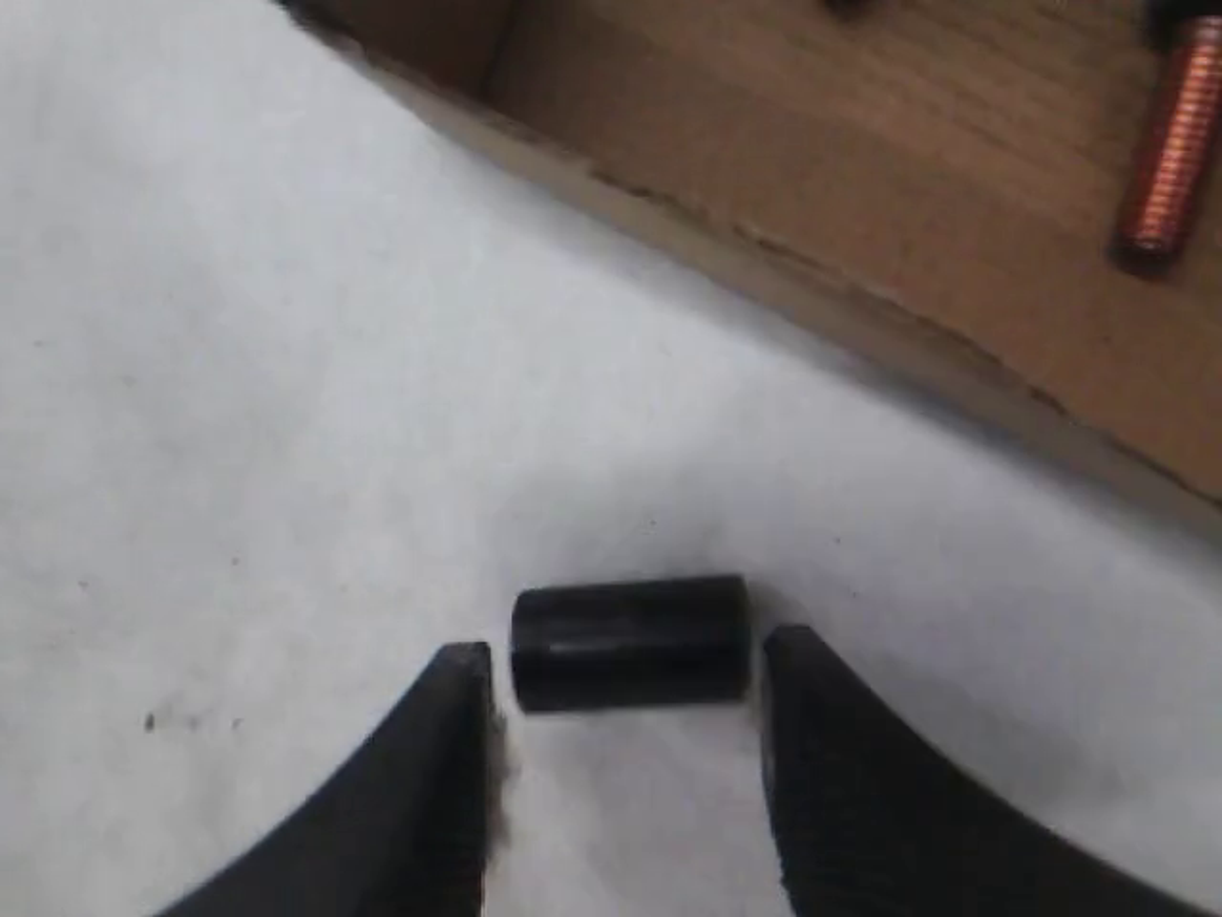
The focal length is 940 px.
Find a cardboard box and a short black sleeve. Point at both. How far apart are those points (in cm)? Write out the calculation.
Cardboard box: at (860, 251), depth ≈ 13.5 cm
Short black sleeve: at (631, 644), depth ≈ 12.6 cm
Difference across the image ≈ 6.4 cm
Depth difference = 13.5 - 12.6 = 0.9 cm
Straight-line distance = √(difference across the image² + depth difference²) = √(6.4² + 0.9²) = 6.5 cm
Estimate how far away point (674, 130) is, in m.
0.14
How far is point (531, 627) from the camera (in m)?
0.13
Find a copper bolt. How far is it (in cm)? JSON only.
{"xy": [1169, 144], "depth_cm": 12.7}
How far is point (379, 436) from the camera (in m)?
0.14
